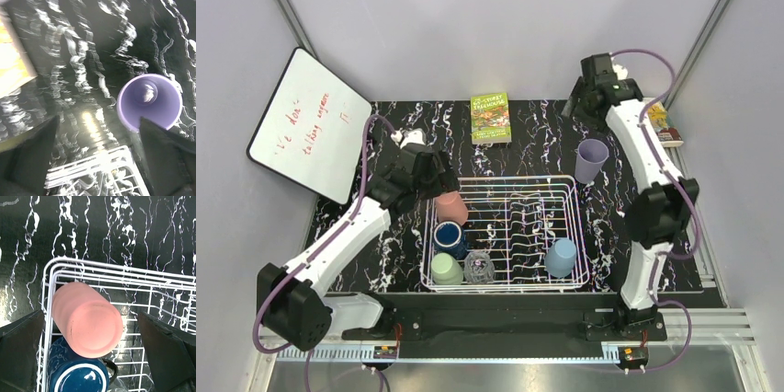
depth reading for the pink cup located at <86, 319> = 6.2 inches
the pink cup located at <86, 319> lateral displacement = Left 0.2 inches
